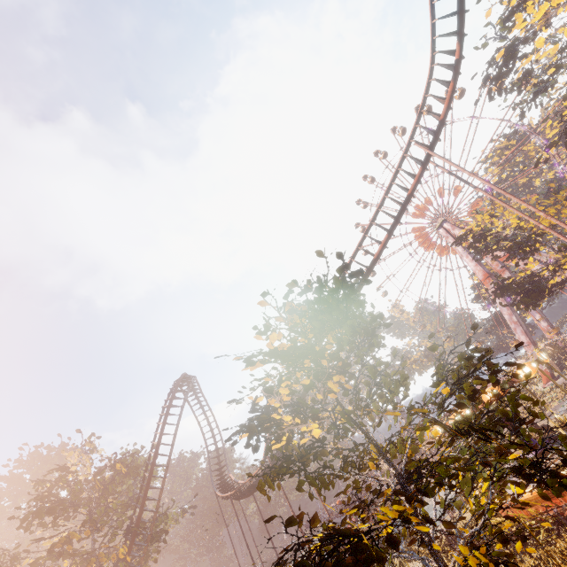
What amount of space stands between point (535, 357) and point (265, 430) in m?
16.3

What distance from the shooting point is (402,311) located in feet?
207

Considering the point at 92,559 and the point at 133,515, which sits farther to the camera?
the point at 133,515

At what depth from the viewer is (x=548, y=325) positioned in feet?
147

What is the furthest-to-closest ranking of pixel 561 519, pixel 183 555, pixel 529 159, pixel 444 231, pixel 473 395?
pixel 183 555 > pixel 529 159 > pixel 444 231 > pixel 561 519 > pixel 473 395

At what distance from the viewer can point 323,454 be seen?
5.14m

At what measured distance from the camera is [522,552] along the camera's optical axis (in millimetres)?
12273

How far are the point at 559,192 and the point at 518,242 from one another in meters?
8.04

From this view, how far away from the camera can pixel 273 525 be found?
62.6m

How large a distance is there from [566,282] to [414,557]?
37766mm

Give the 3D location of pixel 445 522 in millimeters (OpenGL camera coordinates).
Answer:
(3005, -4438, -5270)

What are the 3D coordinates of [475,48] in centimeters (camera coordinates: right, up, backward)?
(1932, 2370, -2856)

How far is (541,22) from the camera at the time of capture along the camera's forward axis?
25234mm

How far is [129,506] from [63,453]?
10.2 metres

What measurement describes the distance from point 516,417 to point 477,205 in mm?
53171

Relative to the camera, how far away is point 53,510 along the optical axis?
25.5 metres

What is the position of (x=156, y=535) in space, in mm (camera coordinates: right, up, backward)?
(-12059, -23907, -26891)

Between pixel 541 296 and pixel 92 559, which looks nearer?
pixel 92 559

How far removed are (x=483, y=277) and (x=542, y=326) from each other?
12342 mm

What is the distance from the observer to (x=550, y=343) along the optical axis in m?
41.0

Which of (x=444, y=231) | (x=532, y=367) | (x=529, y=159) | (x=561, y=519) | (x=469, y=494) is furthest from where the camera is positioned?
(x=529, y=159)

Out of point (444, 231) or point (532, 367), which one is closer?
point (532, 367)

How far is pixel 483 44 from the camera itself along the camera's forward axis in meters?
28.3
